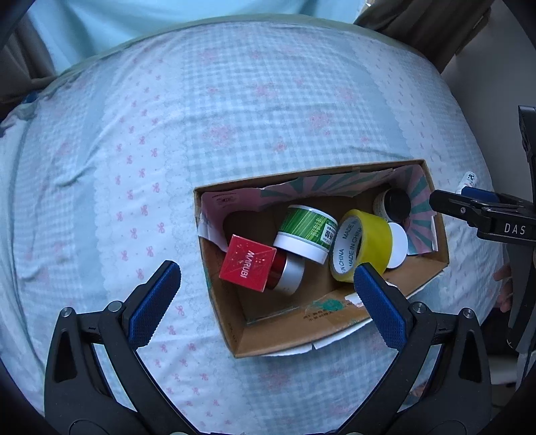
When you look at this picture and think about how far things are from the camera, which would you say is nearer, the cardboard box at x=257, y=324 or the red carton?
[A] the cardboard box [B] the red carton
[B] the red carton
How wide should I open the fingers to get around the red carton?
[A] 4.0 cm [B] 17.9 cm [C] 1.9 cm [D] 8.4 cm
[A] 4.0 cm
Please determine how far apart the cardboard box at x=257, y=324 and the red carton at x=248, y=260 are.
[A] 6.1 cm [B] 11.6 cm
[B] 11.6 cm
